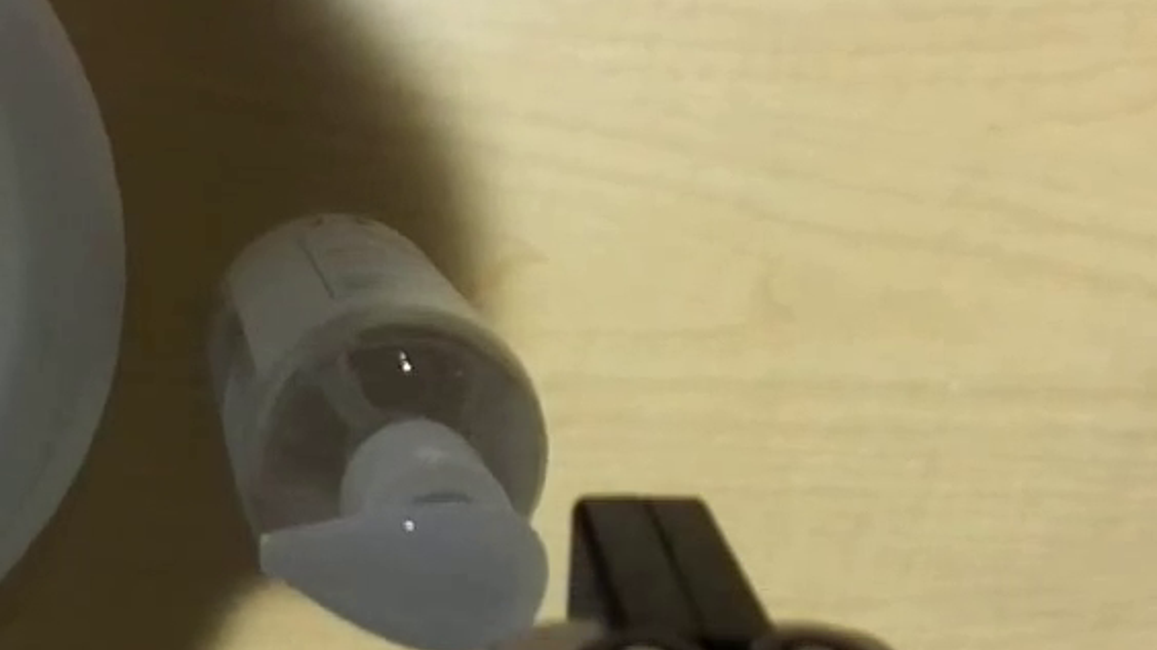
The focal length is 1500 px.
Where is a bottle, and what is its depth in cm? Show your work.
Location: (376, 398)
Edge pixels: (235, 473), (536, 400)
Apparent size = √((536 - 235)² + (473 - 400)²) = 310 px
Real size ≈ 5.6 cm
Distance from the camera = focal length × real size / apparent size = 1500 × 5.6 / 310 = 27.1 cm
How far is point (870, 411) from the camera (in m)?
0.40
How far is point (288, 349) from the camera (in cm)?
28.0
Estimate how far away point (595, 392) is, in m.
0.39
